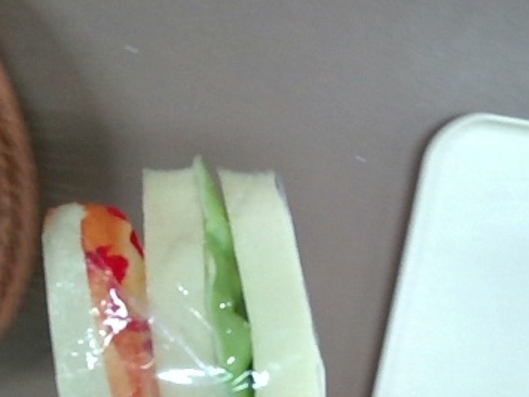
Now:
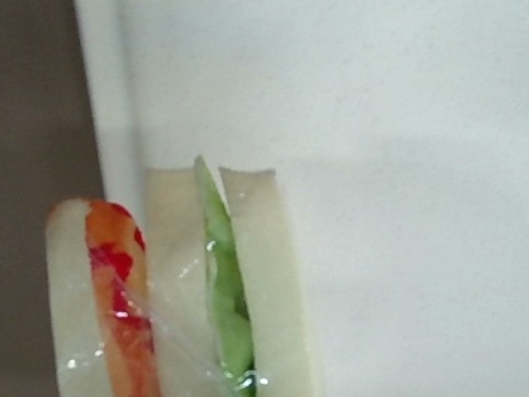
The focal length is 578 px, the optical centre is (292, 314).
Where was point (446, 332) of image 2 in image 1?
out of view
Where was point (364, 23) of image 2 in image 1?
out of view
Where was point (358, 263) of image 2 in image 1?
[509, 351]
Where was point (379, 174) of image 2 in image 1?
out of view
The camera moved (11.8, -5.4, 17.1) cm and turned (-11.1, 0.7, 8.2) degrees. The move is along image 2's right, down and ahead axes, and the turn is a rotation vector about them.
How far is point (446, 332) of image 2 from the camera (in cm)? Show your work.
In image 1: out of view, so can't triangulate
Depth by eye: about 25.7 cm
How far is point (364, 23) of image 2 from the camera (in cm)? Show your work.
In image 1: out of view, so can't triangulate
Depth by eye: about 18.8 cm
